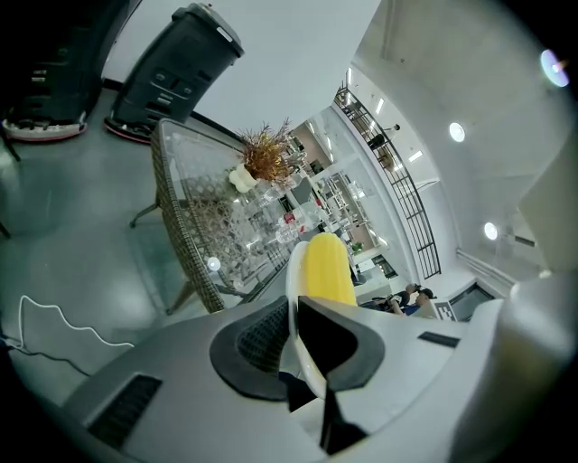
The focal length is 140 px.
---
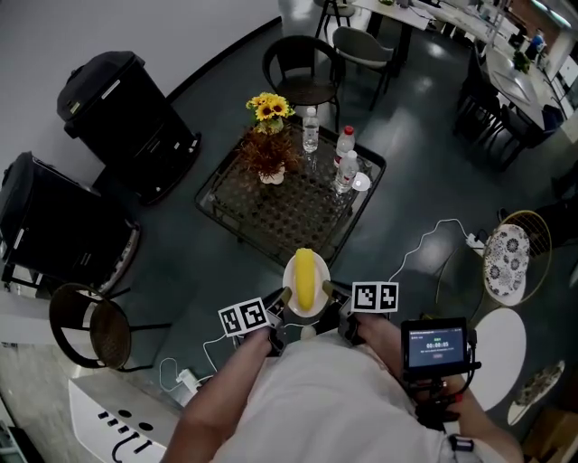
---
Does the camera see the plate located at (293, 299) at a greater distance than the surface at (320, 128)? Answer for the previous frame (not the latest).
no

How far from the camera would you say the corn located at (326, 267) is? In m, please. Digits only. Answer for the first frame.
0.13

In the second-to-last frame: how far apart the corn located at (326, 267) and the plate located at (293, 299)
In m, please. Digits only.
0.05

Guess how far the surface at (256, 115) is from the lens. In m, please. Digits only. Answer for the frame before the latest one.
1.82

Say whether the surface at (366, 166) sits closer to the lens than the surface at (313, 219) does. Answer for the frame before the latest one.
no

